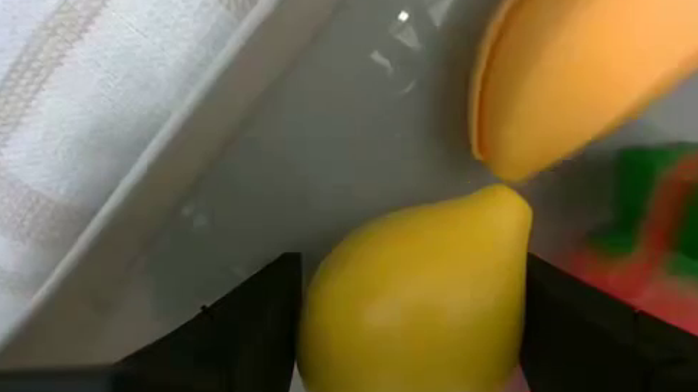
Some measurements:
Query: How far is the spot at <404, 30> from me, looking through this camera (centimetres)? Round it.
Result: approximately 9 centimetres
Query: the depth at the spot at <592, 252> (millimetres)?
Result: approximately 95 millimetres
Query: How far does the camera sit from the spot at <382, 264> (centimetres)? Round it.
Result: approximately 8 centimetres
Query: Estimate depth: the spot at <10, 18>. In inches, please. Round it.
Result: approximately 3 inches
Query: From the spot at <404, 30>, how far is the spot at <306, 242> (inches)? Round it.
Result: approximately 2 inches
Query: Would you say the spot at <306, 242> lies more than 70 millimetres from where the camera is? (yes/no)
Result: yes
